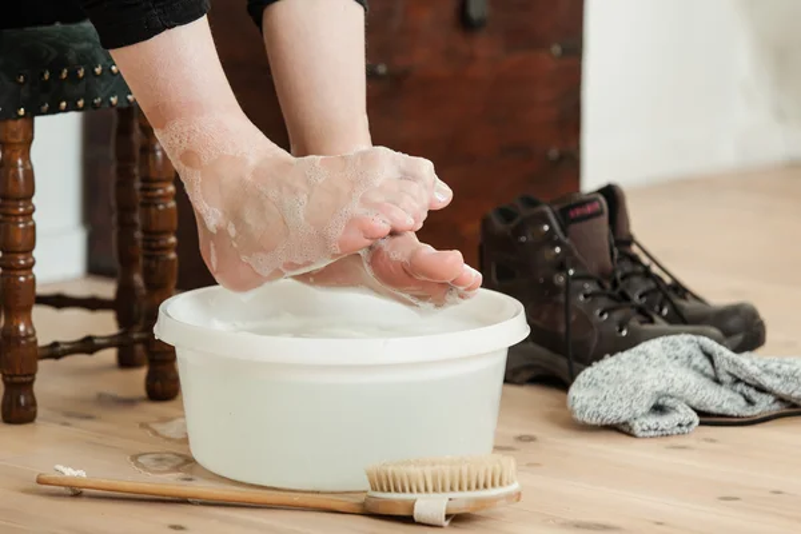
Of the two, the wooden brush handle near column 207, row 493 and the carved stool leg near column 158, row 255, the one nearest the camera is the wooden brush handle.
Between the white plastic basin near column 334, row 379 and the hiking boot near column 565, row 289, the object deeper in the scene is the hiking boot.
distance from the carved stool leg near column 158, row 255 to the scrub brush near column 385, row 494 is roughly 0.57m
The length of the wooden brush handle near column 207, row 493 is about 0.29m.
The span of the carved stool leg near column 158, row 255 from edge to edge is 0.04m.
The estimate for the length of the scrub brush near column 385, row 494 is 0.42m.
